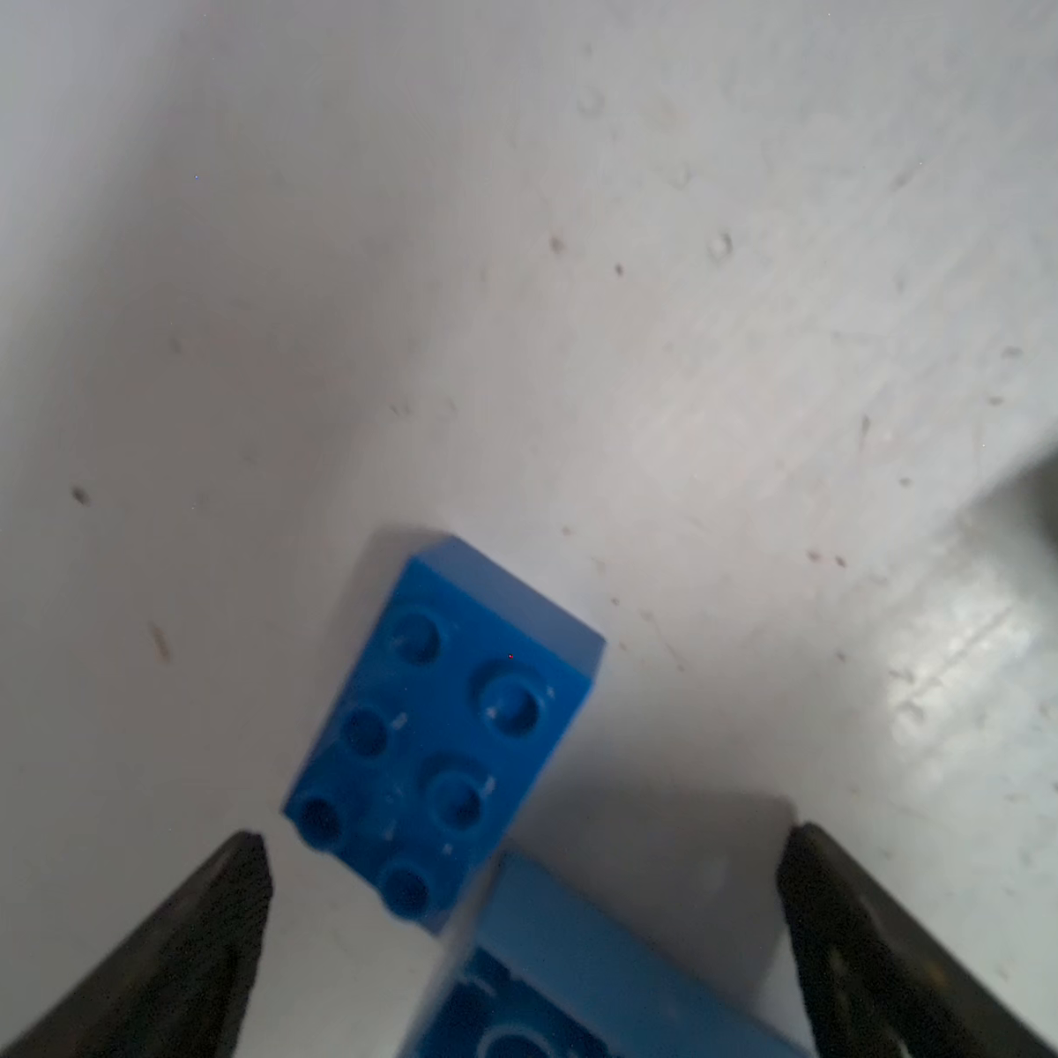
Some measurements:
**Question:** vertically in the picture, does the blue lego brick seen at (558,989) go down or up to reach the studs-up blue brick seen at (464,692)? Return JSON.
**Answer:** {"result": "up"}

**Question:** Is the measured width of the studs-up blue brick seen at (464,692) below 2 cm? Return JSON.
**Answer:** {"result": false}

